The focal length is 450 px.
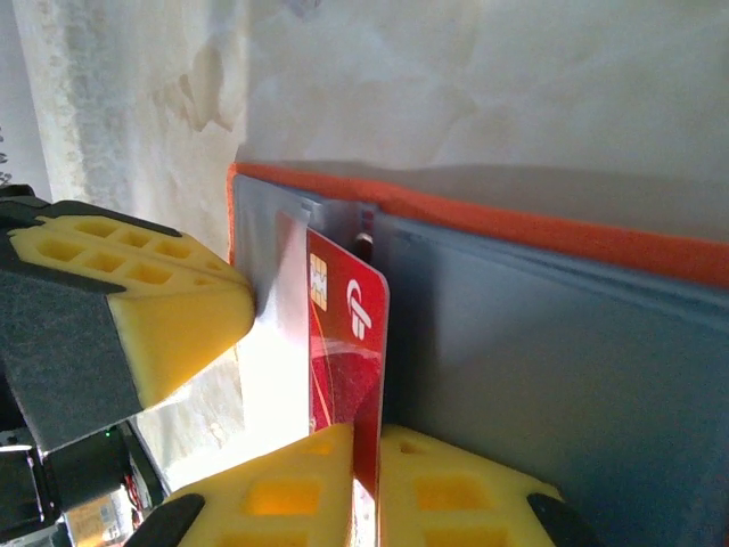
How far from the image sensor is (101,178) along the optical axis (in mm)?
310

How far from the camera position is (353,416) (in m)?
0.09

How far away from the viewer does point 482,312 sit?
76 millimetres

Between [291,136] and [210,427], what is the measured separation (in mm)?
169

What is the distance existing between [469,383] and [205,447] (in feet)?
0.67

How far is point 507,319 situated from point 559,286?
1.1 cm

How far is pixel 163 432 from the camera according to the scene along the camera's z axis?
319 mm

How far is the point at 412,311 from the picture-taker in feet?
0.29

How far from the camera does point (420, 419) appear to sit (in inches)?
3.65

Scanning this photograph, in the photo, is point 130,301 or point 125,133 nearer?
point 130,301

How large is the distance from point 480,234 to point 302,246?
4.6 cm

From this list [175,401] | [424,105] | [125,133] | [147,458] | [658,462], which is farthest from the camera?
[147,458]

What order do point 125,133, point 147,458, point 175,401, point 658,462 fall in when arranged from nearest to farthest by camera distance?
point 658,462 < point 125,133 < point 175,401 < point 147,458

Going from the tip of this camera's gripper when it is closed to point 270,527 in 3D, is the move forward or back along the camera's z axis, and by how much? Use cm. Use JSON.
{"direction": "back", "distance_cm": 3.5}

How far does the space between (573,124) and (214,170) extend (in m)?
0.13

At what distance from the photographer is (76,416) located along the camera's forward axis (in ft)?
0.39

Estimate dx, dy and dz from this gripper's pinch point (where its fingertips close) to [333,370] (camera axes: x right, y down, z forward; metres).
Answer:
(-0.007, -0.016, 0.002)

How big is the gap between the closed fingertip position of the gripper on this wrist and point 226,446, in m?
0.14

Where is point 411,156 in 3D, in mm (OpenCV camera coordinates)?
(9, -24, 87)

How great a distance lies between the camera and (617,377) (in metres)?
0.06

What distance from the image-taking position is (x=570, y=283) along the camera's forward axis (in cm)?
6.5

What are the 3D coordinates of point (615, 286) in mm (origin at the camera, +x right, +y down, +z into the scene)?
(34, 1, 60)

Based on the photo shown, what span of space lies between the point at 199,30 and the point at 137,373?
0.367 feet

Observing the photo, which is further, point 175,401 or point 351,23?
point 175,401

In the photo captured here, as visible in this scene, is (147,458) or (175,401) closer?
(175,401)

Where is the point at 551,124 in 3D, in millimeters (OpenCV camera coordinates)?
(27, -22, 65)

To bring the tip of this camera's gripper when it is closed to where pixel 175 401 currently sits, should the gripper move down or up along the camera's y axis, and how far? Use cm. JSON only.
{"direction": "down", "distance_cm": 4.0}
